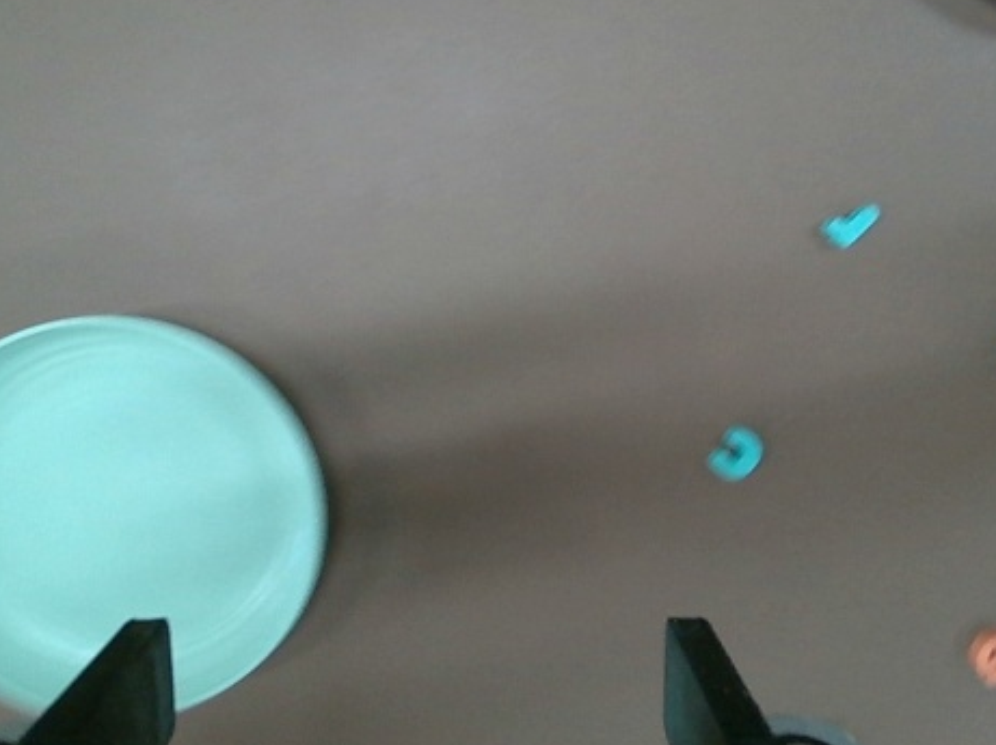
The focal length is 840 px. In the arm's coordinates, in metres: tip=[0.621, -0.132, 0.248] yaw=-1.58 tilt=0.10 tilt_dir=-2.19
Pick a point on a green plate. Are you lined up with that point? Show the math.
Green plate: pixel (100, 495)
Where the gripper would land: (411, 370)
Error right in the image ≈ -0.154 m
Error up in the image ≈ -0.055 m
Image right, in the arm's axes = (cos(yaw), sin(yaw)) = (cos(-1.58), sin(-1.58)) = (-0.009, -1.000)
Image up, in the arm's axes = (-sin(yaw), cos(yaw)) = (1.000, -0.009)
Move = error right * image right + error up * image up = -0.154 * (-0.009, -1.000) + (-0.055) * (1.000, -0.009) = (-0.054, 0.154) m
New position = tip + move = (0.621, -0.132) + (-0.054, 0.154) = (0.567, 0.022) m
Length of the move = sqrt((-0.054)^2 + 0.154^2) = 0.163 m
Lined up (within 0.02 m)? 0.163 >= 0.02, so no
